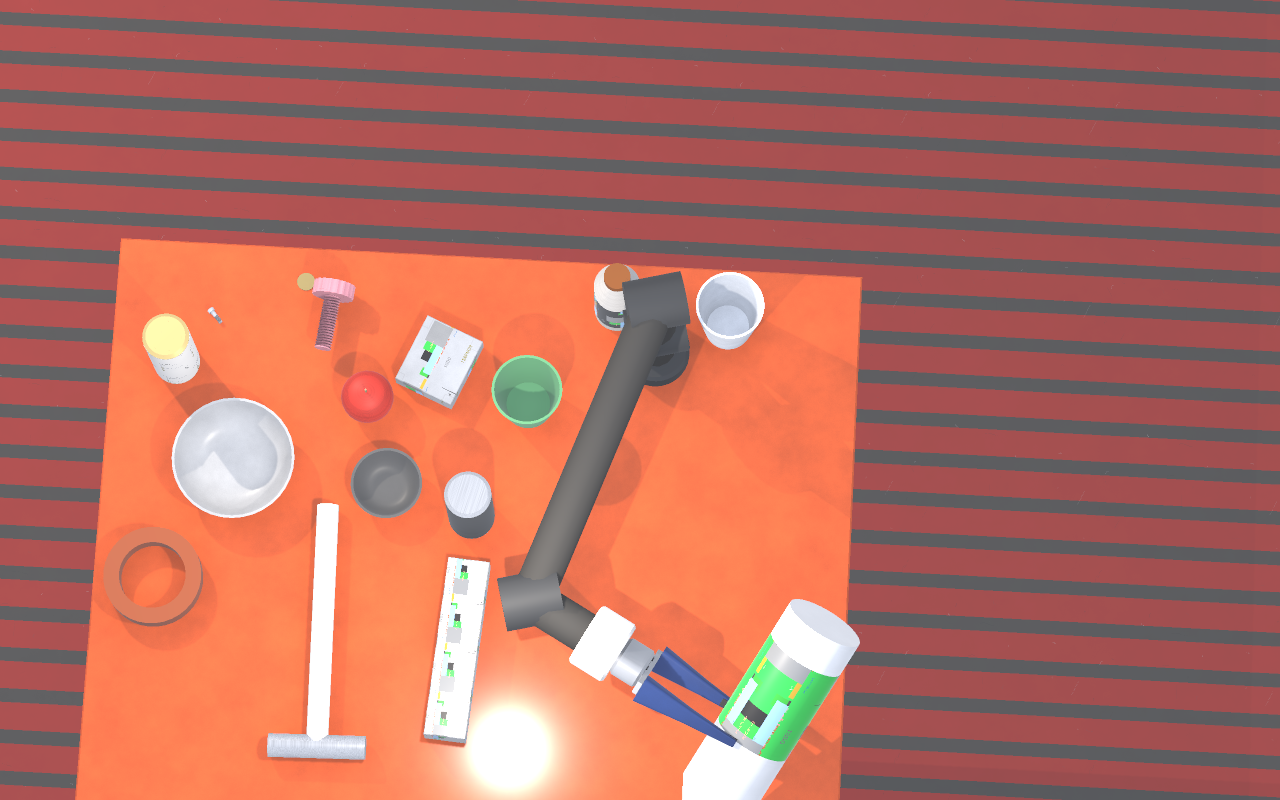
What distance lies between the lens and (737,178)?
18.894ft

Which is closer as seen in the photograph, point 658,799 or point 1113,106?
point 658,799

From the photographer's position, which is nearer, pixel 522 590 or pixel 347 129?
pixel 522 590

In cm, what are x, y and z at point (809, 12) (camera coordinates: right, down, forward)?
(23.0, -52.5, 581.0)

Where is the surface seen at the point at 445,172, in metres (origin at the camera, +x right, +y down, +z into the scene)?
(-0.261, -0.306, 5.759)

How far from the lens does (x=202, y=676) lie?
4.878 metres

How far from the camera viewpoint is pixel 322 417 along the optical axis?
16.218 feet

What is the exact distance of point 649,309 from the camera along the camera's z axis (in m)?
4.705

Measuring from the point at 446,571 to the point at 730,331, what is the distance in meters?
0.435

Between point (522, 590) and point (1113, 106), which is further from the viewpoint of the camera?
point (1113, 106)

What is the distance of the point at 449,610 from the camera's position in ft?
15.939

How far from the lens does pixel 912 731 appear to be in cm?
559.8

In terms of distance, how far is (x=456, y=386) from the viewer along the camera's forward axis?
492.4 cm

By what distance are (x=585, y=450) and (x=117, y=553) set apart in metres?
0.579

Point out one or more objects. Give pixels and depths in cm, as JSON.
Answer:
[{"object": "bottle", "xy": [611, 295], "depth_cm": 484.3}, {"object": "can", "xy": [469, 505], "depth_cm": 478.5}]

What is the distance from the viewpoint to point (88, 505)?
565.9cm

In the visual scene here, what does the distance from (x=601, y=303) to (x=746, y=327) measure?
19.6 centimetres

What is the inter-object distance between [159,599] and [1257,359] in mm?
1618
